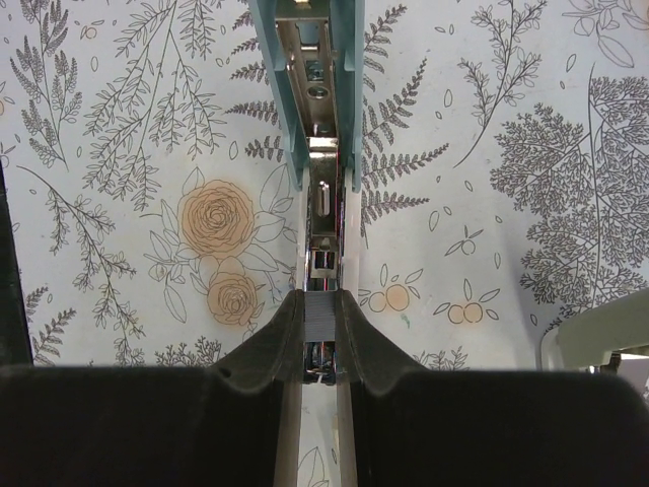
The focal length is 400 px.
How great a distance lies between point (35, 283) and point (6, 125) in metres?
0.09

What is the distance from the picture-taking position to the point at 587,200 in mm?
186

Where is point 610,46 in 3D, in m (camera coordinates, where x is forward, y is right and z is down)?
(0.185, 0.134, -0.095)

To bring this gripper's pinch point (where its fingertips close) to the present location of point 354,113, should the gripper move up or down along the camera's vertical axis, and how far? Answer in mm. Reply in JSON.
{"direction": "up", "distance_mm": 62}

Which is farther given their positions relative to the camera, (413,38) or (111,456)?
(413,38)

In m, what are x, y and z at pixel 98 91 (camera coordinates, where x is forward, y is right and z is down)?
(0.208, -0.119, -0.082)

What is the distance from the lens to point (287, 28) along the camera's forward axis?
9.8 centimetres

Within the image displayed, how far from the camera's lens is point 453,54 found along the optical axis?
192 mm

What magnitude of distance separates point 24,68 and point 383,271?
219mm

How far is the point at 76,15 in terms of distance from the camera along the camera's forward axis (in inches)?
8.24

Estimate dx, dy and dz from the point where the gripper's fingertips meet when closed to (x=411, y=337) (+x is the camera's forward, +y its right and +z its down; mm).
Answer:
(44, 43, 24)

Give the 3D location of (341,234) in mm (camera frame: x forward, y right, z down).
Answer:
(162, 7, -5)

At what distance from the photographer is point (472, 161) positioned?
191mm

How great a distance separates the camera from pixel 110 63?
207mm

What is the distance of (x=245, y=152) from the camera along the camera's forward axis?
7.90 inches

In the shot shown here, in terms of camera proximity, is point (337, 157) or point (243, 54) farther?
point (243, 54)

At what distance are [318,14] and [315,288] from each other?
3.96 inches

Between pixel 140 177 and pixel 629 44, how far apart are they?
246 millimetres

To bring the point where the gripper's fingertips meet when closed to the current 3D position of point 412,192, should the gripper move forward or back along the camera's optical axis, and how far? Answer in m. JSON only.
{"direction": "forward", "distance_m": 0.044}

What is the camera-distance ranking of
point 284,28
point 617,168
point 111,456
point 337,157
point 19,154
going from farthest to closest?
point 19,154, point 617,168, point 337,157, point 284,28, point 111,456

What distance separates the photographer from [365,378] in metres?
0.07

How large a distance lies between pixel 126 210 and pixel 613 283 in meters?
0.24

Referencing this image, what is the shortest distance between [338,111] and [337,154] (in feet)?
0.06

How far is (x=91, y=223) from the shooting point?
0.21m

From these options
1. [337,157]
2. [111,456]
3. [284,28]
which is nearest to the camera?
[111,456]

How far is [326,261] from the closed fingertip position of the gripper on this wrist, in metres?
0.02

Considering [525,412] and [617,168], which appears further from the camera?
[617,168]
